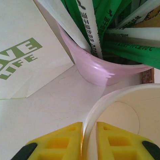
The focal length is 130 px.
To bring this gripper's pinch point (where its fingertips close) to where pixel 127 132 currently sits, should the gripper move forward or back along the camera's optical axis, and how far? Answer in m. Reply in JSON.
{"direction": "back", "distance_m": 0.022}

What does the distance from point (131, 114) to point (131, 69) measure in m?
0.09

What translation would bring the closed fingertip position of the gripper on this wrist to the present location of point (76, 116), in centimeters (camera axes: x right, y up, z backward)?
(-1.4, -3.1, -14.2)

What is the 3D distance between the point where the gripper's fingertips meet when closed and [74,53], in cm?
5.8

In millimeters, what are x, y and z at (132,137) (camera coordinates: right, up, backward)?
(28, -30, -67)

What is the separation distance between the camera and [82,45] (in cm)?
8.6

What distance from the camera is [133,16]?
0.10 m

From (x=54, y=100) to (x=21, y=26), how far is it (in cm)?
16.6

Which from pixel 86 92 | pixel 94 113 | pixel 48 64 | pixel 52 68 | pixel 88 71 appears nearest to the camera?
pixel 94 113

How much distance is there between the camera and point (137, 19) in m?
0.10

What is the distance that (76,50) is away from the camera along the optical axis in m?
0.09

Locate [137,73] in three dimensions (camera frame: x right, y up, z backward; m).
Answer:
(0.106, 0.011, -0.235)

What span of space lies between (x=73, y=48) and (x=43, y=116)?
0.18 metres

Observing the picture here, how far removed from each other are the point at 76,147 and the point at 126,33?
0.08 m

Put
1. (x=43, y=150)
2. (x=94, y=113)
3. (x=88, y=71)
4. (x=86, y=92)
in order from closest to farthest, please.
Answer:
(x=43, y=150) → (x=94, y=113) → (x=88, y=71) → (x=86, y=92)

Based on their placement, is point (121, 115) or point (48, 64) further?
point (48, 64)

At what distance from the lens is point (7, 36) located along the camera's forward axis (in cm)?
9.6

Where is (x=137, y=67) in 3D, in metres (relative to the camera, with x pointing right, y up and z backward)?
(0.038, 0.009, -0.085)

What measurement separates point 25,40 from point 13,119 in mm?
186

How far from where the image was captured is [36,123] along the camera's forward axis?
0.787 feet

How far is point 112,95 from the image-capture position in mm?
86

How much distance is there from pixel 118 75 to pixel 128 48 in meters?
0.03

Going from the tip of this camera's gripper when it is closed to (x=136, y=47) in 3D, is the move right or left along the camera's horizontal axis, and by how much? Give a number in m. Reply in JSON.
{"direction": "right", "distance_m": 0.032}

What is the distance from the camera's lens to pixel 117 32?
0.369 ft

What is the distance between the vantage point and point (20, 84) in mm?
183

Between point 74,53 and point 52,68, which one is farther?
point 52,68

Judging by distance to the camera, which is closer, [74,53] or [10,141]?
[74,53]
